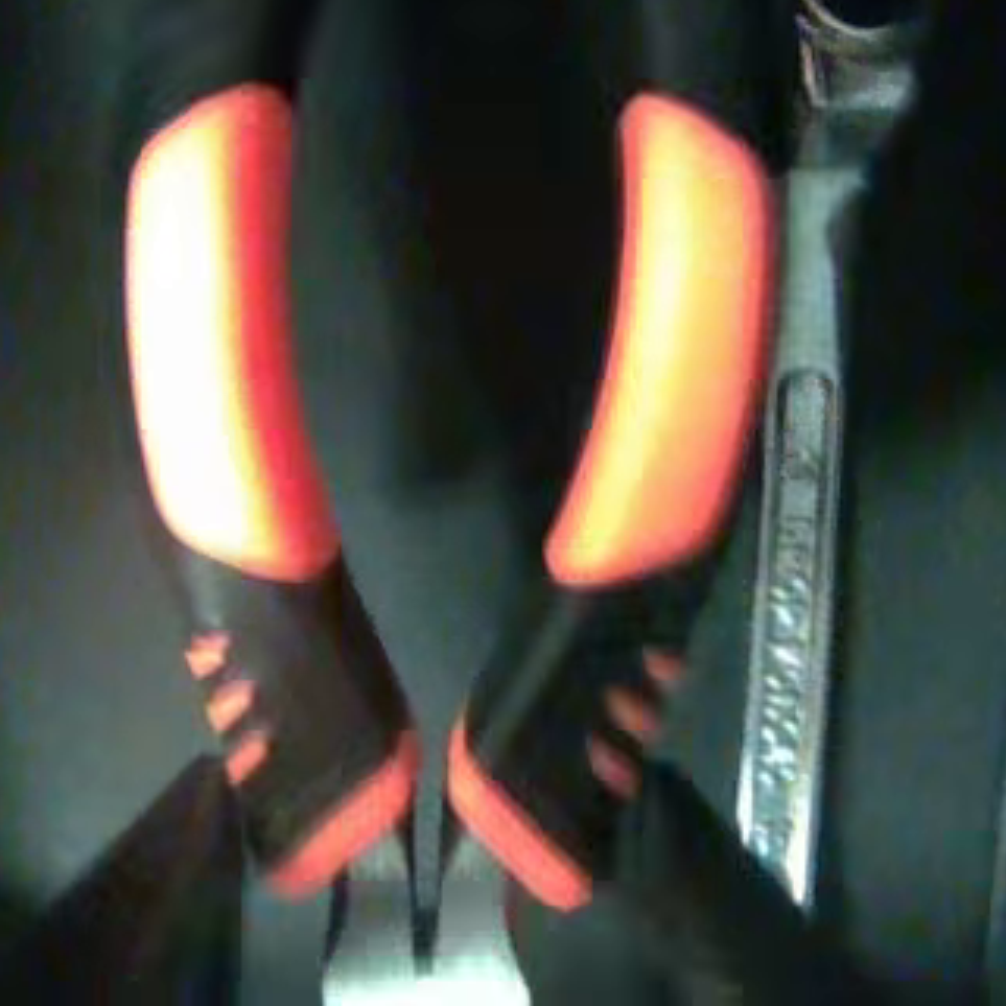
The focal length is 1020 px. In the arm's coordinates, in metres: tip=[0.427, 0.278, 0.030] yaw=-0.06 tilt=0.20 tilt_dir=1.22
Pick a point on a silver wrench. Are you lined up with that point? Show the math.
Silver wrench: pixel (806, 565)
Where the gripper would land: (417, 652)
Gap right in the picture ≈ 0.046 m
Gap up in the picture ≈ 0.014 m
Picture right, in the arm's axes = (cos(yaw), sin(yaw)) = (cos(-0.06), sin(-0.06)) = (0.998, -0.060)
Picture up, in the arm's axes = (-sin(yaw), cos(yaw)) = (0.060, 0.998)
Move = gap right × picture right + gap up × picture up = 0.046 × (0.998, -0.060) + 0.014 × (0.060, 0.998) = (0.047, 0.011) m
Target = tip + move = (0.427, 0.278) + (0.047, 0.011) = (0.474, 0.289) m
Distance to move = √(0.047² + 0.011²) = 0.048 m
Lined up (within 0.02 m)? 0.048 ≥ 0.02, so no
